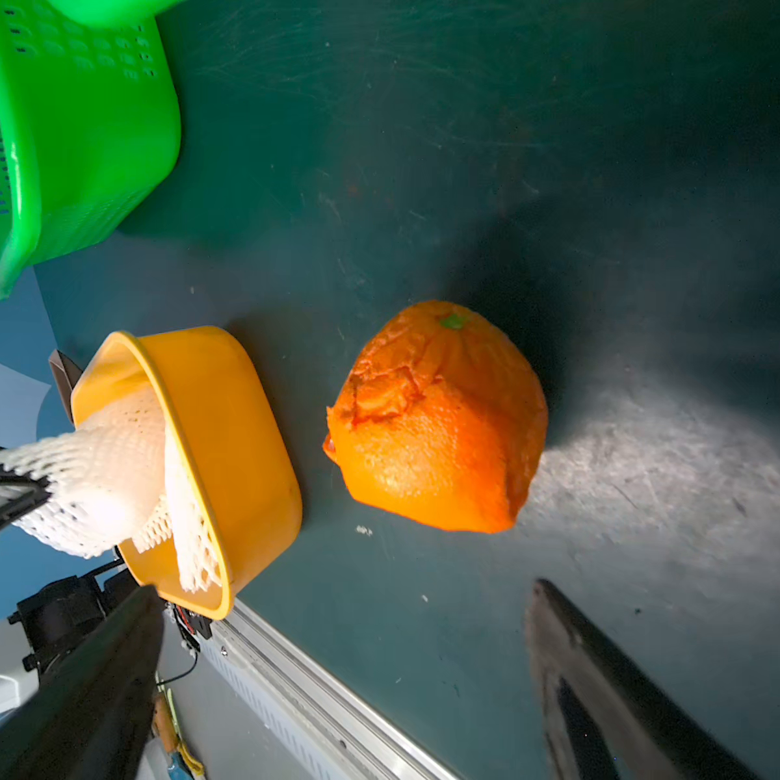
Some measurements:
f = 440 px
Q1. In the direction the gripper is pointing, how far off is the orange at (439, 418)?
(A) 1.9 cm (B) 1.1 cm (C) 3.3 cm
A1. (C)

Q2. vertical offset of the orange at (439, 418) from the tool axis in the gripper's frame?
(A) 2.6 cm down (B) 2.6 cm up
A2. (B)

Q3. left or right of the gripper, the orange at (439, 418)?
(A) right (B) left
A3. (A)

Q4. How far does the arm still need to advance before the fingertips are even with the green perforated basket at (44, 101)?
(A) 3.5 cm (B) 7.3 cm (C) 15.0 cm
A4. (C)

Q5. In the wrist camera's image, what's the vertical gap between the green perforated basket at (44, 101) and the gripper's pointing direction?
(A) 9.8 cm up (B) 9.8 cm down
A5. (A)

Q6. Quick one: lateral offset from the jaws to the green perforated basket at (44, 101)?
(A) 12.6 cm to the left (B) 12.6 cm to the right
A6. (A)

